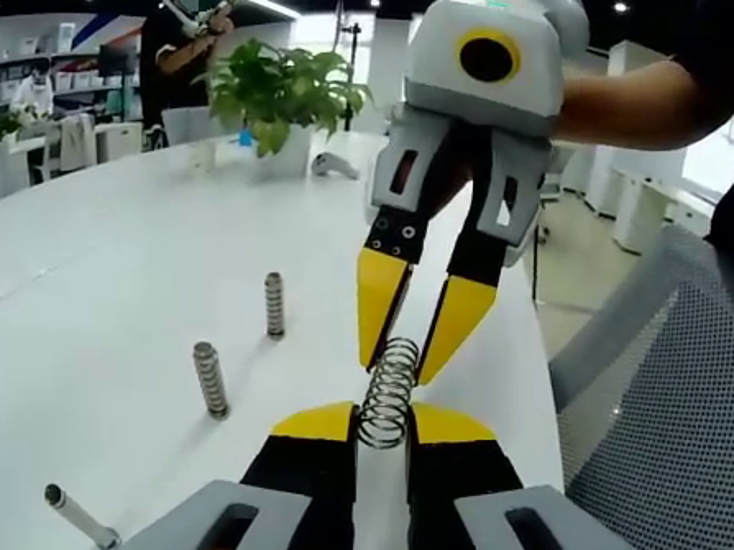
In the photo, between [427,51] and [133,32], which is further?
[133,32]

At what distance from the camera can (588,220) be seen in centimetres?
368.1

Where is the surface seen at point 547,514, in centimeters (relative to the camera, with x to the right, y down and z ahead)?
(3.2, 4.6, 4.7)

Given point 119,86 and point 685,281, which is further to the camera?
point 119,86

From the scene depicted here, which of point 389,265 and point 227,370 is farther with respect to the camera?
point 227,370

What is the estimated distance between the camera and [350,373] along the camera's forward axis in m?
0.256

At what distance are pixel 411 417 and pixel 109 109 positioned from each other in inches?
164.41

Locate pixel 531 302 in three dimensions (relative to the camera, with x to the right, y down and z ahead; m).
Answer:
(0.185, 0.035, 0.363)

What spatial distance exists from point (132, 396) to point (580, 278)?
8.902 feet

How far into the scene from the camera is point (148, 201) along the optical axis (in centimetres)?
56.3

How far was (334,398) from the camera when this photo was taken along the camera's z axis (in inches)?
9.22

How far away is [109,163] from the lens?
859 mm

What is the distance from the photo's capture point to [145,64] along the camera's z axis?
39.31 inches

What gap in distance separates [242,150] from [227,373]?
1.034 meters

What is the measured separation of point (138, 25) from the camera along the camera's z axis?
331.6 centimetres

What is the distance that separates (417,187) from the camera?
15.2 centimetres

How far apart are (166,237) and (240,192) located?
23.6 centimetres

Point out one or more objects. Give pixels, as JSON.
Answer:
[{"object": "bare pin", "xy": [82, 517]}]
